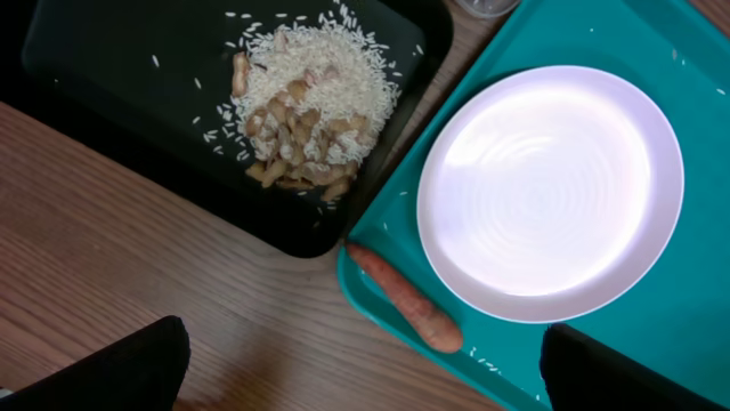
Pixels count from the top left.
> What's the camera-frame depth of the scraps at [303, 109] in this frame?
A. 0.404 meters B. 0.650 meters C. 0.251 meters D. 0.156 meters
C. 0.251 meters
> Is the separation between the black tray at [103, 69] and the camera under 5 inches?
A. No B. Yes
A. No
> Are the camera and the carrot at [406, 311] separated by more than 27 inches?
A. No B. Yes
A. No
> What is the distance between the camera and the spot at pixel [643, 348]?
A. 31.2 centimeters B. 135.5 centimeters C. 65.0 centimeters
A. 31.2 centimeters
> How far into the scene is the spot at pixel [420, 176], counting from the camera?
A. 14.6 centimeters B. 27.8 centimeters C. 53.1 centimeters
B. 27.8 centimeters
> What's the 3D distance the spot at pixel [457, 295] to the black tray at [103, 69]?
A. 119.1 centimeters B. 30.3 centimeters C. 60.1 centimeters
B. 30.3 centimeters
